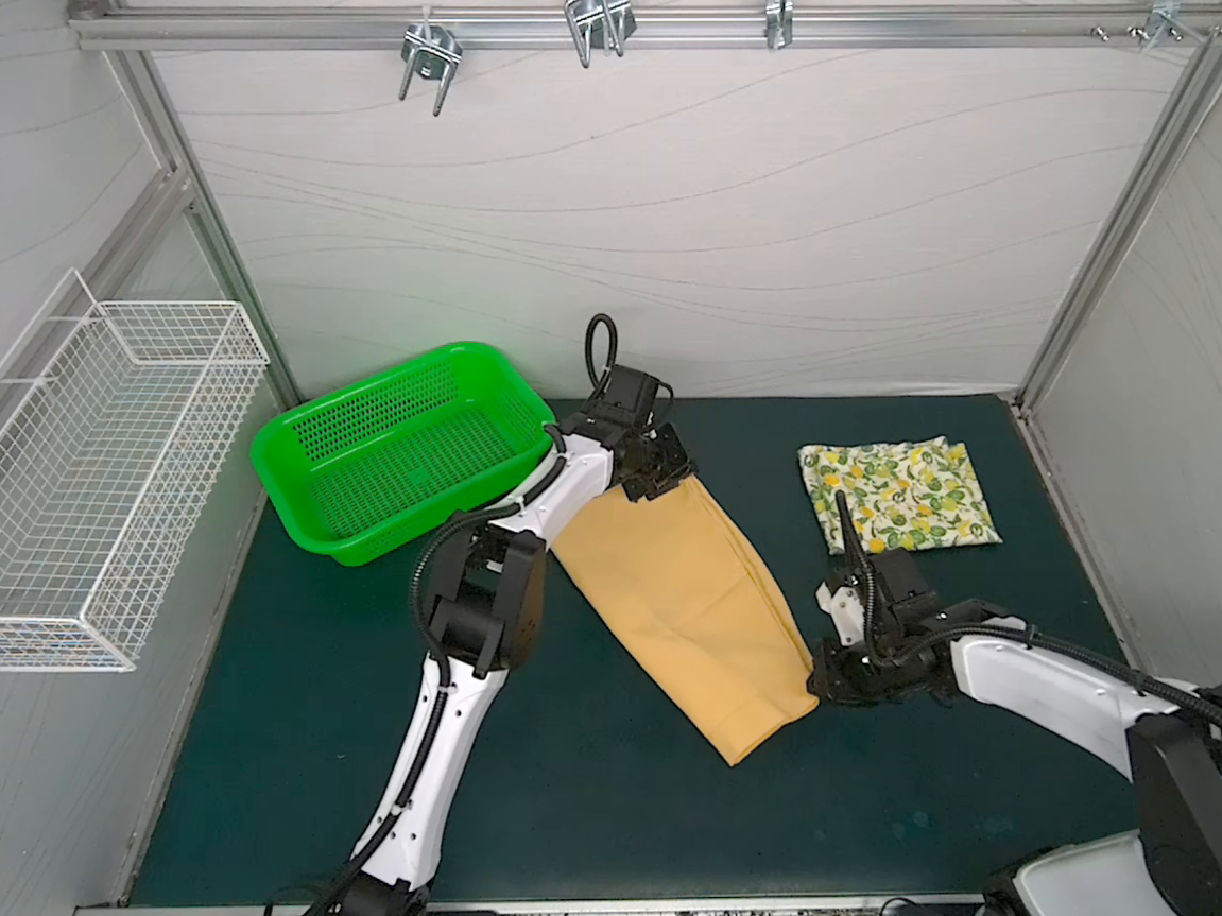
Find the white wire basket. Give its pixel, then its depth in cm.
(104, 444), 75.6 cm
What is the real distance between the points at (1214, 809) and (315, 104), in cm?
105.6
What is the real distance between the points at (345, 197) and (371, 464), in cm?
37.3
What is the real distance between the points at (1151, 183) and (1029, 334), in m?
0.272
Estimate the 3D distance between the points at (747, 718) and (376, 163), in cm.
80.4
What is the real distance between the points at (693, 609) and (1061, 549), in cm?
53.0
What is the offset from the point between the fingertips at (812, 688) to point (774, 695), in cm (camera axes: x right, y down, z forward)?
-4.7, 0.5, -1.3
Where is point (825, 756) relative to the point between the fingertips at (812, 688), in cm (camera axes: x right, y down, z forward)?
0.9, 7.1, -2.5
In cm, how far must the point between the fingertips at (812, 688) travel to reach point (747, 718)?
8.8
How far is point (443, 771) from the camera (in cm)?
66.9
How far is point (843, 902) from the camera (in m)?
0.791
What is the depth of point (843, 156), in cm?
96.2
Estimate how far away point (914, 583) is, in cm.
74.1
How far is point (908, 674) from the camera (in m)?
0.692
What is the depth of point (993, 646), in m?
0.617
